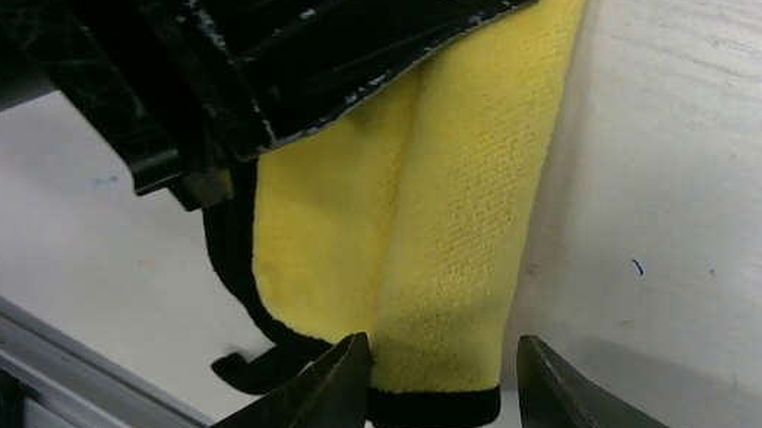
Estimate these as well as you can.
How far are the fingers' ends from the dark brown hem @ (436, 411)?
Approx. 0.019 meters
